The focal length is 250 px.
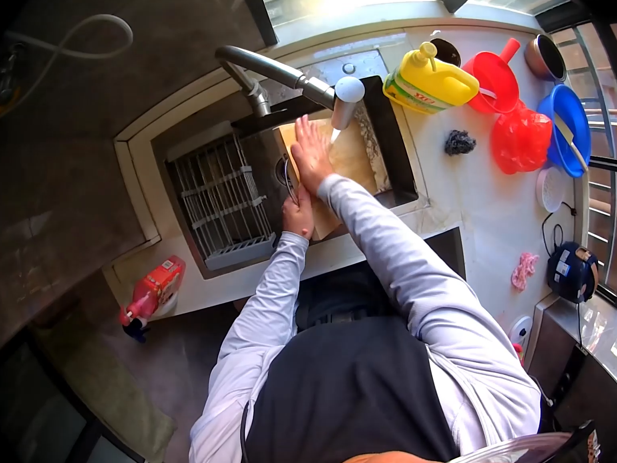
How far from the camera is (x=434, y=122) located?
555 millimetres

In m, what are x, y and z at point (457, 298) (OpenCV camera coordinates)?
(0.203, 0.092, 0.285)

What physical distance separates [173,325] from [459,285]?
110.8 centimetres

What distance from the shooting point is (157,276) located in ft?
1.809

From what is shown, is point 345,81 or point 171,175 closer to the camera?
point 345,81

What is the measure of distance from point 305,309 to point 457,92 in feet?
1.737

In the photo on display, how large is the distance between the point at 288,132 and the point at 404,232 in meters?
0.290

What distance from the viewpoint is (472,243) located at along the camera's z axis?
63.1 centimetres

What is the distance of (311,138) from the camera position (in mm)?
483

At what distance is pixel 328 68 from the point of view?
0.528 meters

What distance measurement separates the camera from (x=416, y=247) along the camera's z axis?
362mm

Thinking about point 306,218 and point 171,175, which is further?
point 171,175

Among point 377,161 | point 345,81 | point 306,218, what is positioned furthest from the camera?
point 377,161

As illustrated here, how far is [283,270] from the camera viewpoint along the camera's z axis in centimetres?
46.2

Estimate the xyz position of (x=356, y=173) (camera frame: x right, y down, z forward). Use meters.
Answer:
(0.126, -0.154, 0.633)

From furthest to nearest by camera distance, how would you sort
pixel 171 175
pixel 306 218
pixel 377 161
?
1. pixel 377 161
2. pixel 171 175
3. pixel 306 218

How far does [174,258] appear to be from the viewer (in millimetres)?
667

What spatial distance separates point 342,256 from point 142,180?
2.098ft

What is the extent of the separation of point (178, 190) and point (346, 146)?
0.479 m

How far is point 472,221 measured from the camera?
611 mm

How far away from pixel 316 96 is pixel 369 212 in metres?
0.222

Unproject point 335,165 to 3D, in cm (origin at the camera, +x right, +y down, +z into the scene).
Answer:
(6.3, -16.0, 58.3)
